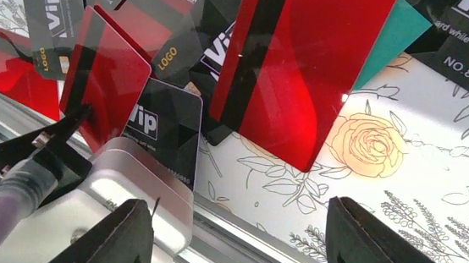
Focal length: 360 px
Suppose the black Vip card at (166, 118) is to be moved into the large red card at (317, 1)'s column of the photo. Is the needed shift toward the right?
yes

If only the left half of the picture were kept, would the large red card at (317, 1) be cropped out?
yes

A scan reads the image's pixels row by row starting from the top. Which does it reach first, the large red card at (317, 1) or the black Vip card at (166, 118)?
the large red card

Tearing strips off a print of this image starting at its top, which of the large red card at (317, 1) or the black Vip card at (166, 118) is torn away first?
the large red card

